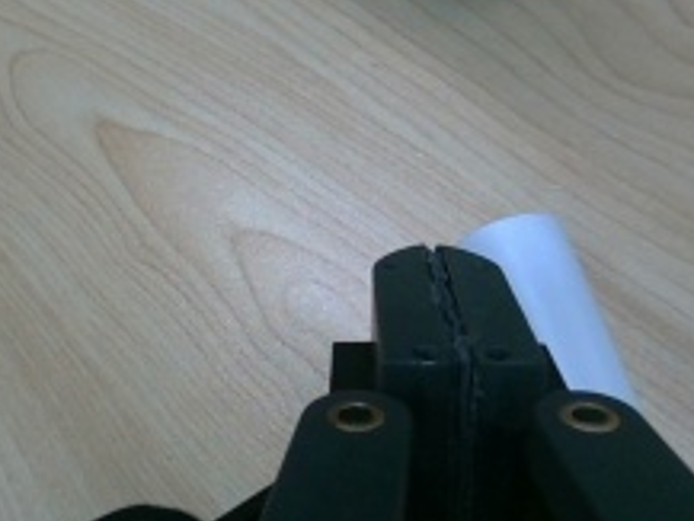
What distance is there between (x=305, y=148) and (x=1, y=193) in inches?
3.24

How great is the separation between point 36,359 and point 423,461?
11.7cm

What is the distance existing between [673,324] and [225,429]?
0.097 m

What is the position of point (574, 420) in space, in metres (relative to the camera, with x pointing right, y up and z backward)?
(0.023, -0.016, -0.070)

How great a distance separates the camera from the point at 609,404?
72 mm

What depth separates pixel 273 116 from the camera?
184 mm

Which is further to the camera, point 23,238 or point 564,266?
point 23,238

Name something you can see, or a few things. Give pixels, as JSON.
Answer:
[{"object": "small white cylinder", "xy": [545, 282]}]

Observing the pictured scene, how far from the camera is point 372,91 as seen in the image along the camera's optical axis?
0.182m

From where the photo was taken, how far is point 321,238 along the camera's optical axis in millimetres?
165

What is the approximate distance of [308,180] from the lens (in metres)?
0.173

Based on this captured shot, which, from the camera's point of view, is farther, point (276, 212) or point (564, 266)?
point (276, 212)

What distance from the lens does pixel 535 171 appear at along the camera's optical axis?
0.537 ft

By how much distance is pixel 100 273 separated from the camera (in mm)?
171

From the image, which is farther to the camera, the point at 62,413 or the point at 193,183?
the point at 193,183

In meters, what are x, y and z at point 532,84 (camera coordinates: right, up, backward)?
(0.047, 0.045, -0.175)

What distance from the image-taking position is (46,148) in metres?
0.192

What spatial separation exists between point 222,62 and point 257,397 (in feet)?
0.319
